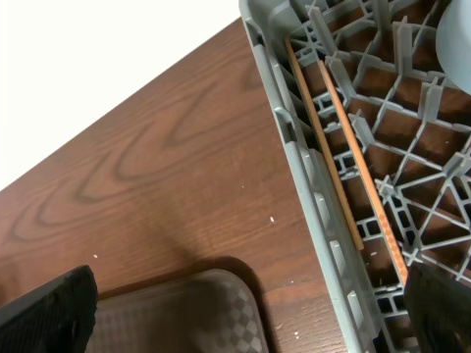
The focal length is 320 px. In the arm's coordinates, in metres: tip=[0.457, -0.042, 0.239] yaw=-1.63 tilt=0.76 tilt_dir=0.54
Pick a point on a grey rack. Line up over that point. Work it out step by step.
Grey rack: pixel (356, 302)
Spot straight below the gripper: (355, 253)
Gap right in the image ≈ 0.005 m
Gap up in the image ≈ -0.034 m
Image right, in the arm's axes = (cos(yaw), sin(yaw)) = (cos(-1.63), sin(-1.63)) = (-0.059, -0.998)
Image up, in the arm's axes = (-sin(yaw), cos(yaw)) = (0.998, -0.059)
Move = gap right · image right + gap up · image up = 0.005 · (-0.059, -0.998) + (-0.034) · (0.998, -0.059) = (-0.034, -0.003) m
New position = tip + move = (0.457, -0.042) + (-0.034, -0.003) = (0.423, -0.045) m
Length of the move = √((-0.034)² + (-0.003)²) = 0.034 m
Lined up before the move (within 0.02 m)? 0.034 ≥ 0.02, so no
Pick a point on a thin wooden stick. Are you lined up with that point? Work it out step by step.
Thin wooden stick: pixel (303, 89)
Spot straight below the gripper: (355, 253)
Gap right in the image ≈ -0.047 m
Gap up in the image ≈ 0.167 m
Image right, in the arm's axes = (cos(yaw), sin(yaw)) = (cos(-1.63), sin(-1.63)) = (-0.059, -0.998)
Image up, in the arm's axes = (-sin(yaw), cos(yaw)) = (0.998, -0.059)
Move = gap right · image right + gap up · image up = -0.047 · (-0.059, -0.998) + 0.167 · (0.998, -0.059) = (0.169, 0.037) m
New position = tip + move = (0.457, -0.042) + (0.169, 0.037) = (0.626, -0.005) m
Length of the move = √(0.169² + 0.037²) = 0.173 m
Lined up (within 0.02 m)? 0.173 ≥ 0.02, so no
